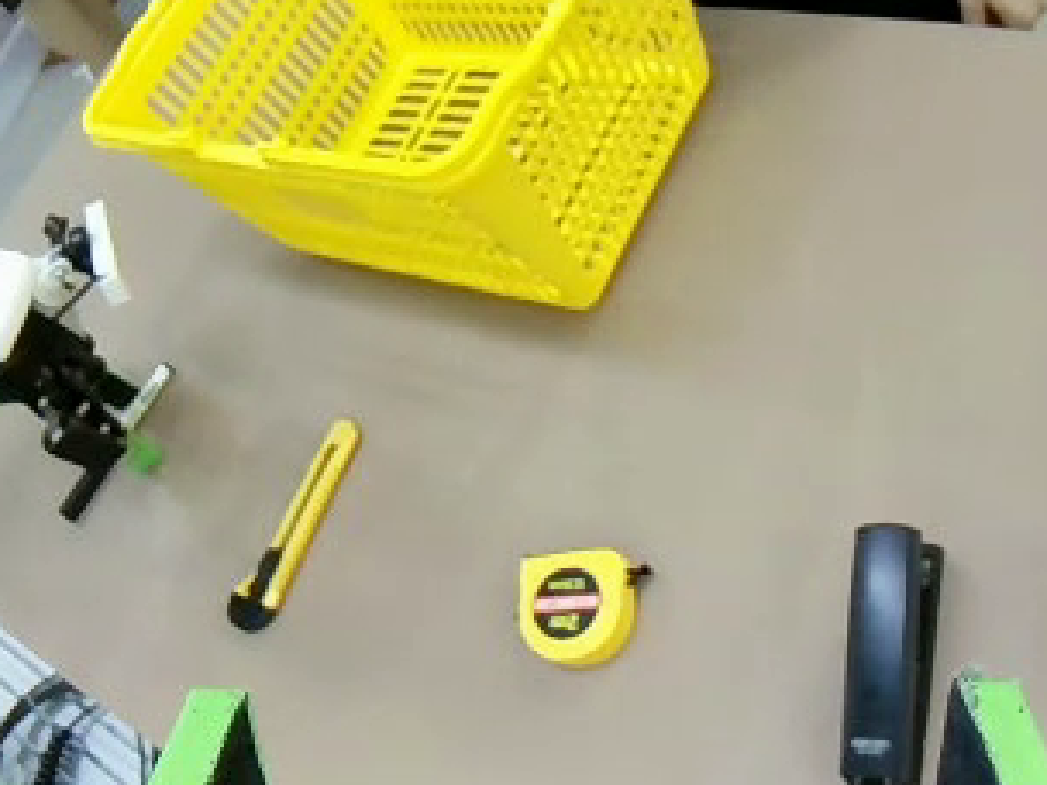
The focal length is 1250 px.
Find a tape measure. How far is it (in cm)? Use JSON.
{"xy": [576, 593], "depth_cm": 62.7}
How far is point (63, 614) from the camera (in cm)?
81.6
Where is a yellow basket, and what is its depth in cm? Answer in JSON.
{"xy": [425, 56], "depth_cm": 93.0}
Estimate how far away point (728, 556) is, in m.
0.624
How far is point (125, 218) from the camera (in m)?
1.029
